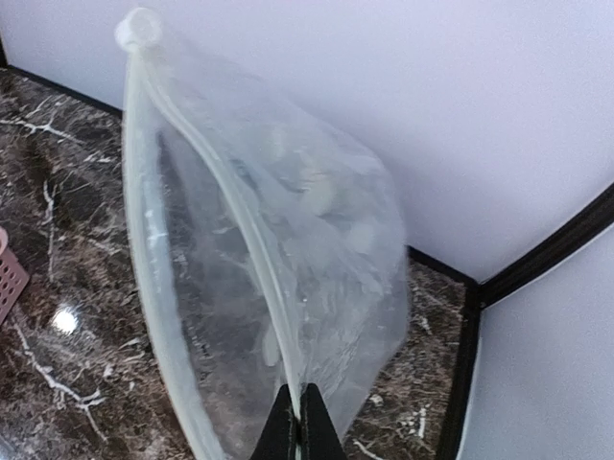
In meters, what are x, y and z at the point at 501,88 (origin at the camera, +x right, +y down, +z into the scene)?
(0.216, -0.151, 0.282)

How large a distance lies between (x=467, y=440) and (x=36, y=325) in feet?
1.89

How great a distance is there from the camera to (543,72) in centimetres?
24.6

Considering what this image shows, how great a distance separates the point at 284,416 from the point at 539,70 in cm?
37.2

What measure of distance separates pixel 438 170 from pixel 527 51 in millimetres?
187

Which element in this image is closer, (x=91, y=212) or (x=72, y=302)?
(x=72, y=302)

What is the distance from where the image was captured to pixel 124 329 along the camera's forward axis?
316mm

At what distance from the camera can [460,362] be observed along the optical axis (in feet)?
1.32

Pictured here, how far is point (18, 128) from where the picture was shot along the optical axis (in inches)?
16.37

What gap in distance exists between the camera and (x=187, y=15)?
345mm

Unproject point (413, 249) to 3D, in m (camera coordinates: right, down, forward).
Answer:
(0.177, 0.029, 0.485)

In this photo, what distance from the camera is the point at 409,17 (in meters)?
0.27

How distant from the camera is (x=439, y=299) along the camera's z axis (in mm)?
443

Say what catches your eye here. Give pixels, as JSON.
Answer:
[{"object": "zipper", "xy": [242, 208]}]

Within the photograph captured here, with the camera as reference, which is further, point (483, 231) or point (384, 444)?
point (483, 231)

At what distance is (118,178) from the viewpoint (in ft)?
1.37

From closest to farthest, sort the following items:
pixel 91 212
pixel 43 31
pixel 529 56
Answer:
1. pixel 529 56
2. pixel 91 212
3. pixel 43 31

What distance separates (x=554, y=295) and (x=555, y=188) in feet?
0.49
